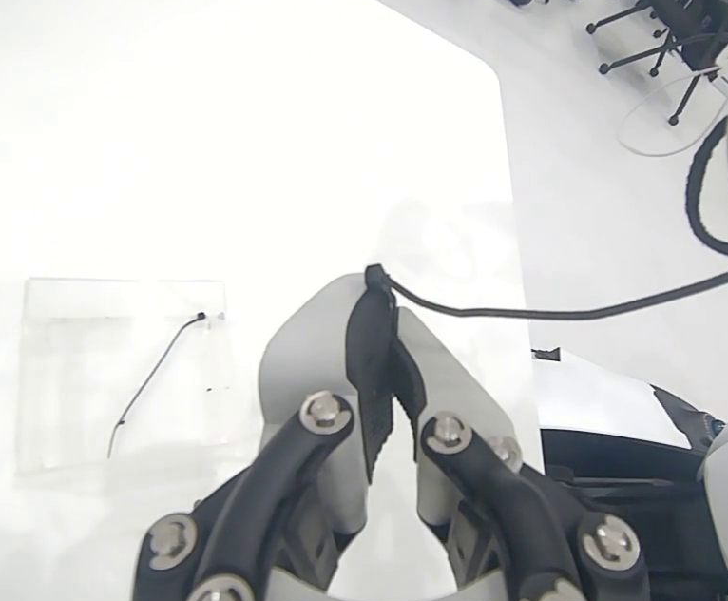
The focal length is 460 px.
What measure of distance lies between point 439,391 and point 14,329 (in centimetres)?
24.6

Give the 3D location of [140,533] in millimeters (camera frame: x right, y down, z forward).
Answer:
(-112, 116, 224)

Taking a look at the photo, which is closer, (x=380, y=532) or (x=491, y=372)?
(x=380, y=532)

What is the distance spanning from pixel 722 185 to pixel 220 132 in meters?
3.06

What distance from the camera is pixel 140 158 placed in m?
0.32

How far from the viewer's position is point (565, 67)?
7.300 ft

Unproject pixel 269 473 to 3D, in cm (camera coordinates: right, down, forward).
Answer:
(-1.7, 3.0, 8.0)

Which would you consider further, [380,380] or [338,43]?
[338,43]

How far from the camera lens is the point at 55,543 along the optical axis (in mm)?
209

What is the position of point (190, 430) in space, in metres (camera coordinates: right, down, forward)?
(-0.097, 0.073, 0.256)

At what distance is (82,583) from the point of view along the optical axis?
205mm

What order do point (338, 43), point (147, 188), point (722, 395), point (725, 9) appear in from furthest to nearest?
1. point (725, 9)
2. point (722, 395)
3. point (338, 43)
4. point (147, 188)

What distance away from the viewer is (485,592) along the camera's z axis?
6.2cm

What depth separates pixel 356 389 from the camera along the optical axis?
0.10m

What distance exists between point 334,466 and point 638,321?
1.93 m

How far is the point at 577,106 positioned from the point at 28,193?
7.812 ft

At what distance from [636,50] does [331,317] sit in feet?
11.52

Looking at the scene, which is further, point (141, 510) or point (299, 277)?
point (299, 277)

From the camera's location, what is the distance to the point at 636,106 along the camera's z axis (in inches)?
94.33

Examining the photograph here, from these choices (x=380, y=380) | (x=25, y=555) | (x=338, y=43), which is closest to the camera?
(x=380, y=380)

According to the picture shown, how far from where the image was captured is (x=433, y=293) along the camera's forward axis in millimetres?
378

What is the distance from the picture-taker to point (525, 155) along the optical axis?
179.5cm

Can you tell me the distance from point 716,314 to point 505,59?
1483 mm
